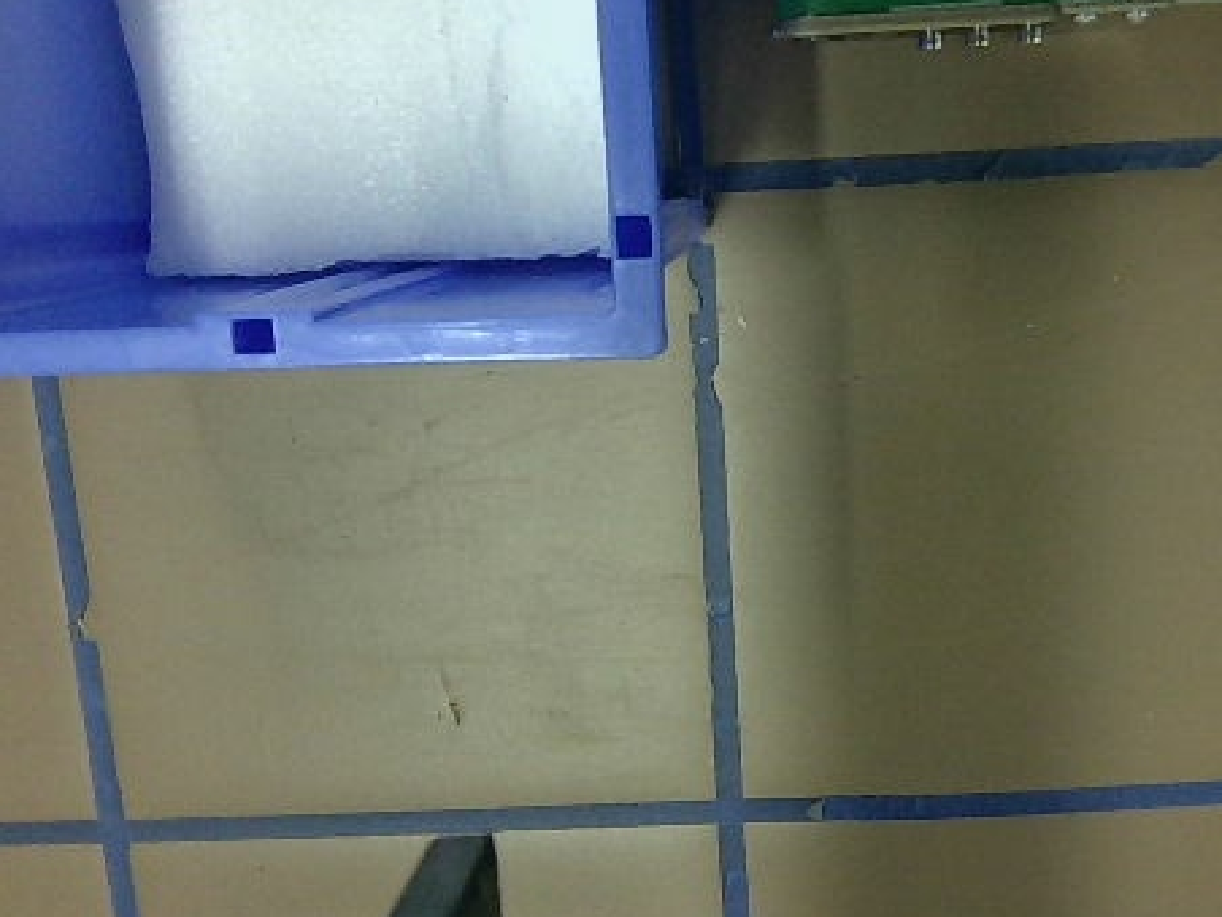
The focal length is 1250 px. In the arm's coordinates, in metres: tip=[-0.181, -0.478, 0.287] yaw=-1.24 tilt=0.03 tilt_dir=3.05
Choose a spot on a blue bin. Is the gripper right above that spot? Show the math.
Blue bin: at (25, 163)
Going straight down, the gripper lands at: (825, 455)
Error right in the picture ≈ -0.231 m
Error up in the picture ≈ 0.105 m
Picture right, in the arm's axes = (cos(yaw), sin(yaw)) = (cos(-1.24), sin(-1.24)) = (0.325, -0.946)
Picture up, in the arm's axes = (-sin(yaw), cos(yaw)) = (0.946, 0.325)
Move = error right × picture right + error up × picture up = -0.231 × (0.325, -0.946) + 0.105 × (0.946, 0.325) = (0.024, 0.253) m
New position = tip + move = (-0.181, -0.478) + (0.024, 0.253) = (-0.157, -0.225) m
Length of the move = √(0.024² + 0.253²) = 0.254 m
Lined up (within 0.02 m)? 0.254 ≥ 0.02, so no
